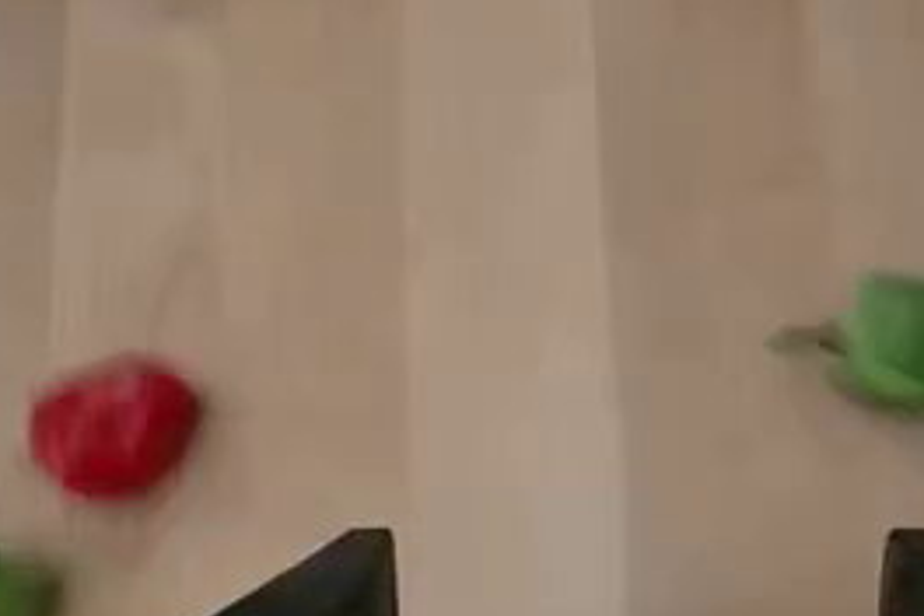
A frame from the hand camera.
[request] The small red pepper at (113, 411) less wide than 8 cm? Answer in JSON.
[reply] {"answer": true}
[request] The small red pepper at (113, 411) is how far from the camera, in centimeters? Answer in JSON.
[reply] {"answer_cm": 25.1}
